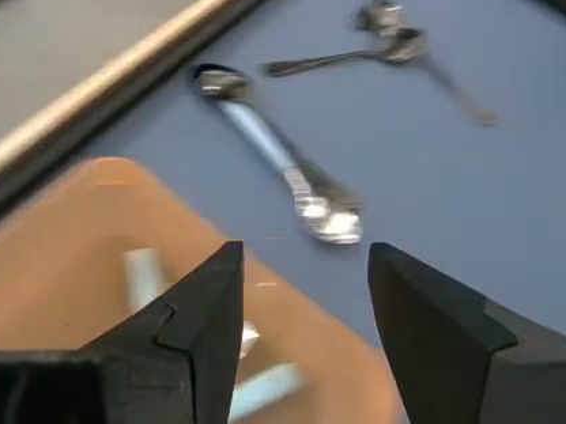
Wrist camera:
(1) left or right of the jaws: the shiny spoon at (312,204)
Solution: right
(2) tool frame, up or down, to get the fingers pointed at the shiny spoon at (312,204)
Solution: down
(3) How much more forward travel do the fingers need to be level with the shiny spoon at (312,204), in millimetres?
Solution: 192 millimetres
